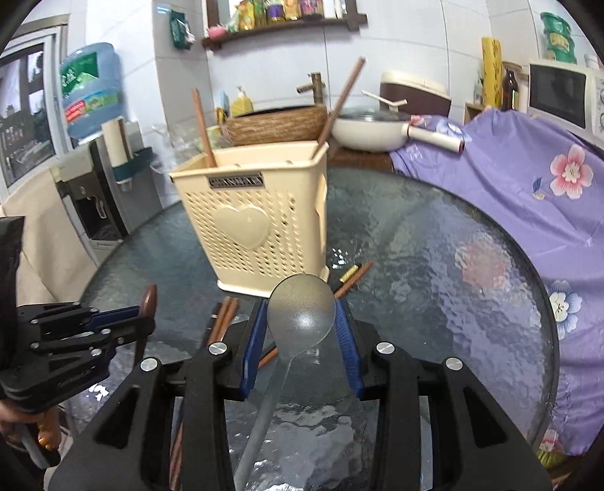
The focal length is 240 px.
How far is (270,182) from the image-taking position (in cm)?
17.3

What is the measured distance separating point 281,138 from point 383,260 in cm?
57.0

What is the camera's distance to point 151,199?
87.9 cm

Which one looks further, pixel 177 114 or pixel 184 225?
pixel 177 114

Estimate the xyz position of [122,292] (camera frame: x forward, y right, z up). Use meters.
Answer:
(0.290, -0.285, -0.076)

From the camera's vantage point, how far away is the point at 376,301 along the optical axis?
250mm

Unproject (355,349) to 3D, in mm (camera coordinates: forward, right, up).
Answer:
(81, 20, -39)

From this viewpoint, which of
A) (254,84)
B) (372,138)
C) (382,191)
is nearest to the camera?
(382,191)

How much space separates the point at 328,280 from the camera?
0.934 ft

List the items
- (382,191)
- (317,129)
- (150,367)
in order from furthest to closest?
(317,129), (382,191), (150,367)

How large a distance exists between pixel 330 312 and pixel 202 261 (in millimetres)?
276

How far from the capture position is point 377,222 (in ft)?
1.241

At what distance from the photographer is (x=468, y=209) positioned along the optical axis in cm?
38.4

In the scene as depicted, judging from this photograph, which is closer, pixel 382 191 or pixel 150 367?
pixel 150 367

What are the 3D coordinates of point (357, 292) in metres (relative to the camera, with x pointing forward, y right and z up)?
(0.264, 0.065, -0.054)

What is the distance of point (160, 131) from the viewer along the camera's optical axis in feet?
2.381

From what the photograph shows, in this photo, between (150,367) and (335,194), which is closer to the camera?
(150,367)

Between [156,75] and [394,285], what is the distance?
1.005 m

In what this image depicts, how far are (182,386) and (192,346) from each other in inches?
7.26

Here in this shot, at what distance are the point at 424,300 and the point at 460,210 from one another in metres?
0.258

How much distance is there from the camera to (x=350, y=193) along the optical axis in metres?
0.476

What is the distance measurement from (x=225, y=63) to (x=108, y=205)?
0.861 metres

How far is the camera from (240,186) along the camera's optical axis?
183mm
